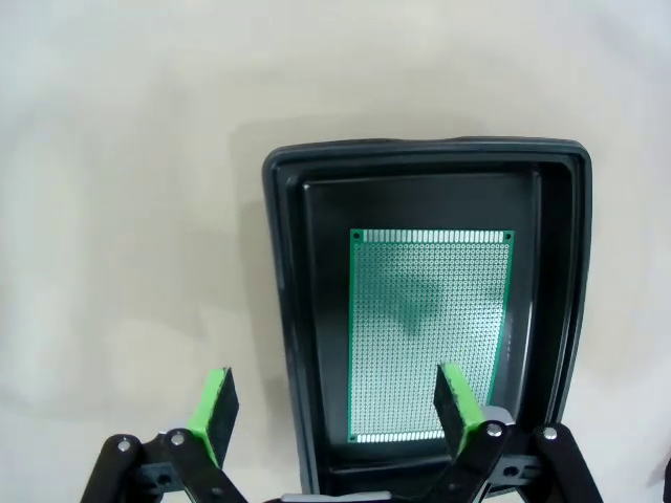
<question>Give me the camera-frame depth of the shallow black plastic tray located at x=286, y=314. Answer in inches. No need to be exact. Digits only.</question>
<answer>6</answer>
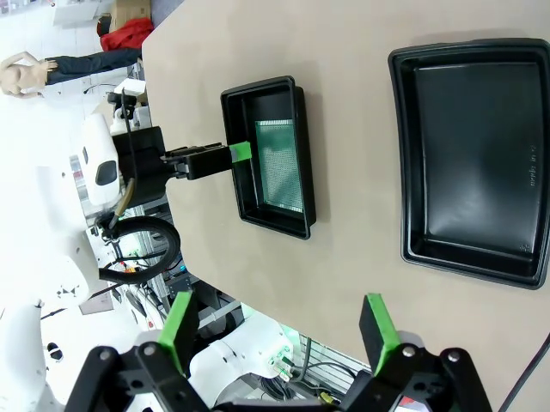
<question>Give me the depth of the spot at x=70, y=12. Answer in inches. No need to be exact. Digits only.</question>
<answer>77</answer>
